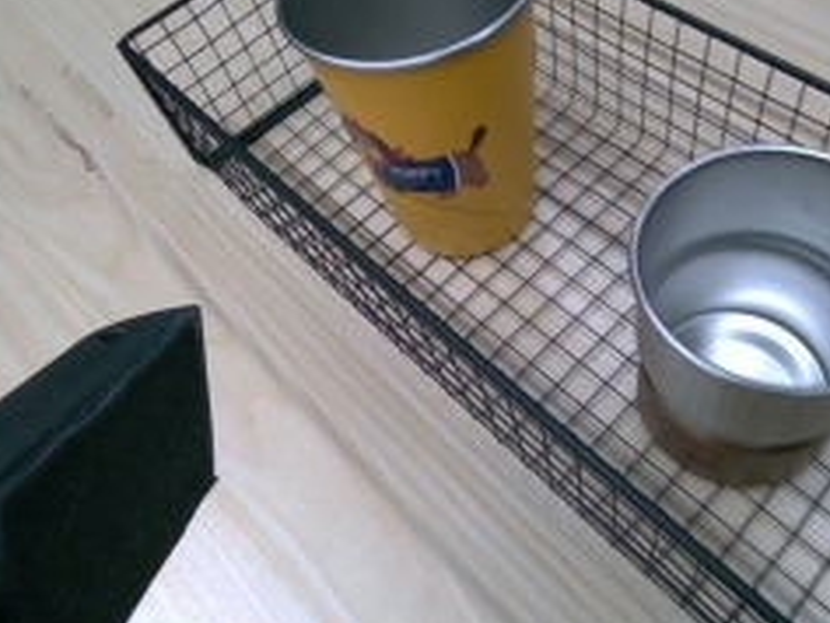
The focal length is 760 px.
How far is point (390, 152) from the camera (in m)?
0.255
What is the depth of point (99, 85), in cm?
40.5
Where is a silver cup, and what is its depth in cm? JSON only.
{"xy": [782, 295], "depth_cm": 26.0}
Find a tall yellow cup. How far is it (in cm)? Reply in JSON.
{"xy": [432, 71], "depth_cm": 21.7}
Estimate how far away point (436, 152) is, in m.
0.251
